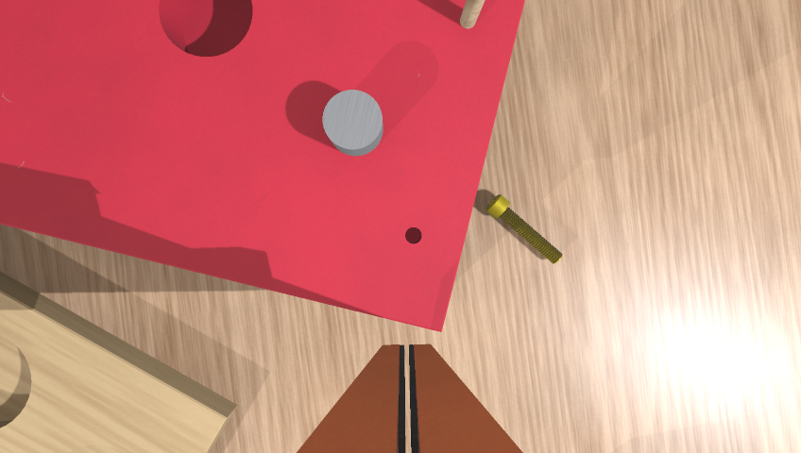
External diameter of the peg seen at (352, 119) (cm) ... 1.4
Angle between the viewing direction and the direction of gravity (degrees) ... 1
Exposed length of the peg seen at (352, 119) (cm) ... 1.1
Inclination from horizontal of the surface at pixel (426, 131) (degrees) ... 0
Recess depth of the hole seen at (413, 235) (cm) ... 0.6
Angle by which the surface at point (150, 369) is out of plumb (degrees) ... 2
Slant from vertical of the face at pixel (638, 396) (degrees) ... 90
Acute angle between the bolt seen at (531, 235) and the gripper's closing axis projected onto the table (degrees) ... 42
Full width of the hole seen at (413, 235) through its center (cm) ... 0.4
